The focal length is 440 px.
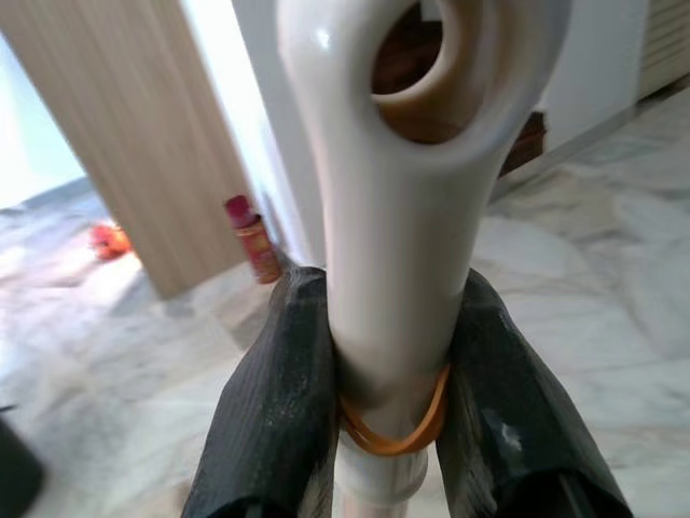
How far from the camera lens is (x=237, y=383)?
6.1 cm

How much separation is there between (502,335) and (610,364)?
106.9 centimetres

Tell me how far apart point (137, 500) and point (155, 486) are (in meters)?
0.042

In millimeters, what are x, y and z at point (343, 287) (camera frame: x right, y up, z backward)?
(-1, -4, -62)

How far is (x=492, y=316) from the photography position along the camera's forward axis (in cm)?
6.9

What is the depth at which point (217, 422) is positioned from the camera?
0.193 ft

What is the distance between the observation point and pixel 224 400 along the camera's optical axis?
0.197ft

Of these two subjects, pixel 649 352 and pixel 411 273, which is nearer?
pixel 411 273

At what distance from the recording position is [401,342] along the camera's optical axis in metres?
0.063

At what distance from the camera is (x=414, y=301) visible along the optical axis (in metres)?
0.060

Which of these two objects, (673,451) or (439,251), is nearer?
(439,251)

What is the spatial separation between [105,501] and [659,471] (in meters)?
1.128

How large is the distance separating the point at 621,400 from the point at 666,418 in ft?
0.259

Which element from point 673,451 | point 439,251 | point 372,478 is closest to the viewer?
point 439,251

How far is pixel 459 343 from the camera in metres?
0.067

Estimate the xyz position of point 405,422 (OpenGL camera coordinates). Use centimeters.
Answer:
(0.9, -2.7, -7.3)

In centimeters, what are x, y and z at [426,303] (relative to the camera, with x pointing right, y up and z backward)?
(1.1, -0.6, -6.1)

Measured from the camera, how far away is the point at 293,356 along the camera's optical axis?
0.061 meters

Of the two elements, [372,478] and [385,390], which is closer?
[385,390]

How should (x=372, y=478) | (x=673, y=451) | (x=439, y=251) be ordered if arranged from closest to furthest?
1. (x=439, y=251)
2. (x=372, y=478)
3. (x=673, y=451)

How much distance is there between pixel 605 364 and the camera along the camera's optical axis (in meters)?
0.958
